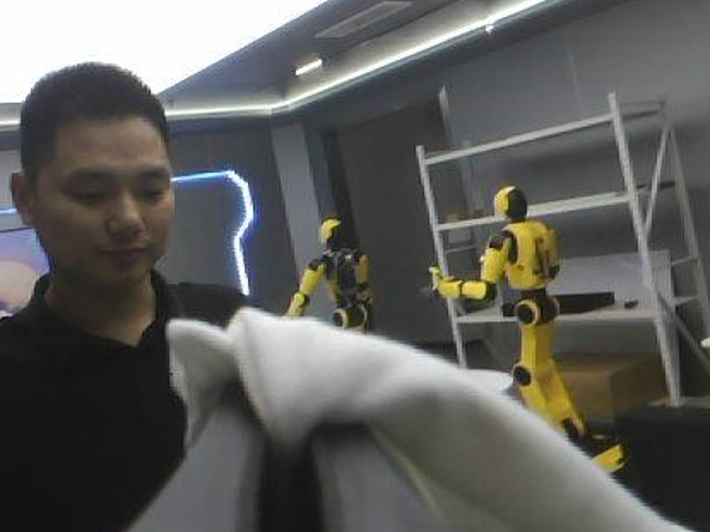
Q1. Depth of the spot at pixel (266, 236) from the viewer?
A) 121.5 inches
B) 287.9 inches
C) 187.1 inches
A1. B) 287.9 inches

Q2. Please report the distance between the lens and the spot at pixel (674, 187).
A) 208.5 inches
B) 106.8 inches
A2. A) 208.5 inches

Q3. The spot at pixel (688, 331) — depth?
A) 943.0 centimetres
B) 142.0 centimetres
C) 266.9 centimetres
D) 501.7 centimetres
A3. D) 501.7 centimetres

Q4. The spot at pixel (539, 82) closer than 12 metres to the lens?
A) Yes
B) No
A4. A) Yes

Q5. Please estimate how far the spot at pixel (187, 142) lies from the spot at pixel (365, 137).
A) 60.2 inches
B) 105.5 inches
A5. A) 60.2 inches

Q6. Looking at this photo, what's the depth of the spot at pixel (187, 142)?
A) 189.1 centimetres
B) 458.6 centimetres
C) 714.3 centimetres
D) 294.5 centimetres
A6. C) 714.3 centimetres

